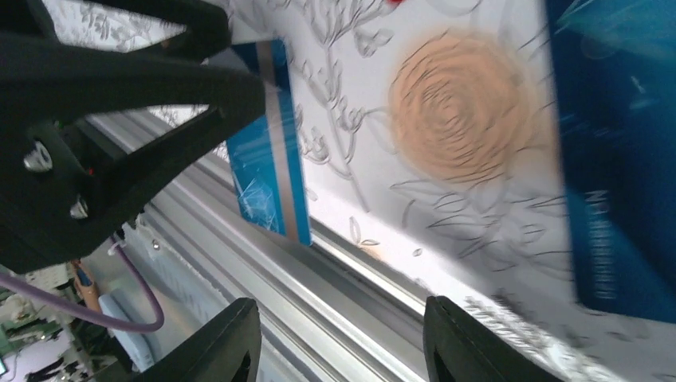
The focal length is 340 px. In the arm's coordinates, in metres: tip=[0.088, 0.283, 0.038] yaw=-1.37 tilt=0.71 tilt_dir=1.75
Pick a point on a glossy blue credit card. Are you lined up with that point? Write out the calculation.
Glossy blue credit card: pixel (613, 36)
Spot straight below the gripper: (410, 261)
Offset right in the image ≈ 0.040 m
Offset up in the image ≈ 0.069 m
Image right, in the arm's axes = (cos(yaw), sin(yaw)) = (cos(-1.37), sin(-1.37)) = (0.199, -0.980)
Image up, in the arm's axes = (-sin(yaw), cos(yaw)) = (0.980, 0.199)
Move = offset right × image right + offset up × image up = 0.040 × (0.199, -0.980) + 0.069 × (0.980, 0.199) = (0.076, -0.025) m
Goal = tip + move = (0.088, 0.283) + (0.076, -0.025) = (0.164, 0.258) m
Length of the move = √(0.076² + (-0.025)²) = 0.080 m
Lined up (within 0.02 m)? 0.080 ≥ 0.02, so no
